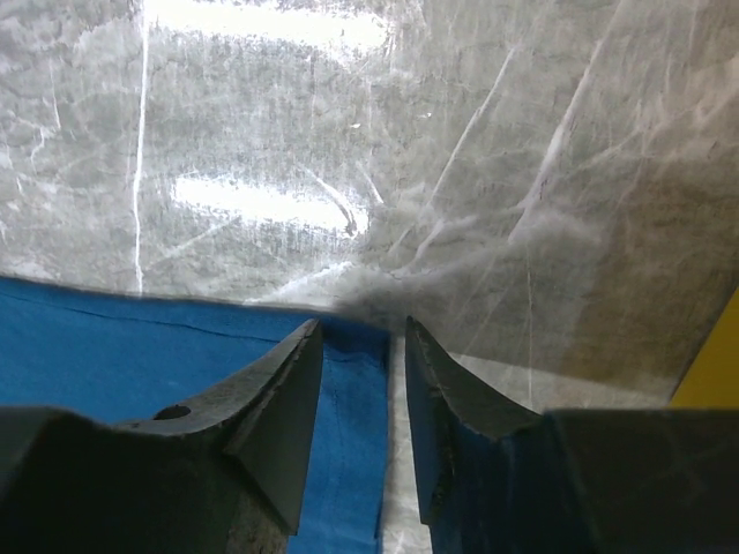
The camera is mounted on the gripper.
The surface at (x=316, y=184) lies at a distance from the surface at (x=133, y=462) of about 4.0 inches.
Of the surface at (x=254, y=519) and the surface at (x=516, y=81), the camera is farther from the surface at (x=516, y=81).
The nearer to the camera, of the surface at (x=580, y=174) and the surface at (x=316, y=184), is the surface at (x=580, y=174).
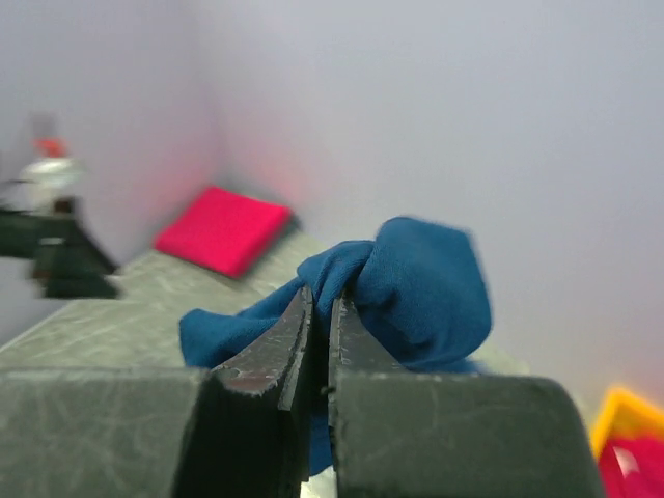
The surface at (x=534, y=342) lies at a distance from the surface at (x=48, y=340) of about 35.6 inches.
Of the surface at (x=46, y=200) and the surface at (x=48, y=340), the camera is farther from the surface at (x=48, y=340).
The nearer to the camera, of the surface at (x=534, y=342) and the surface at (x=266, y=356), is the surface at (x=266, y=356).
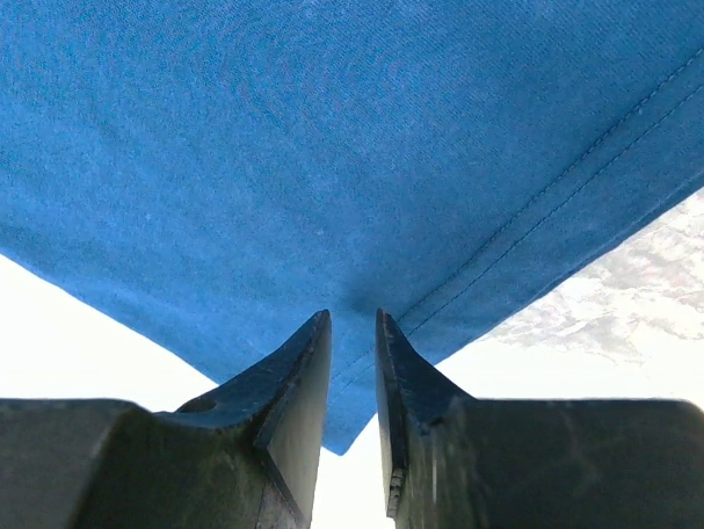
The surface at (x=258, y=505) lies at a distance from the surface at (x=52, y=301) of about 6.5 inches.
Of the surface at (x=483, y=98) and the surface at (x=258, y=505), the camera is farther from the surface at (x=483, y=98).
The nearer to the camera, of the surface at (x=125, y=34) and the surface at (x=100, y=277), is the surface at (x=125, y=34).
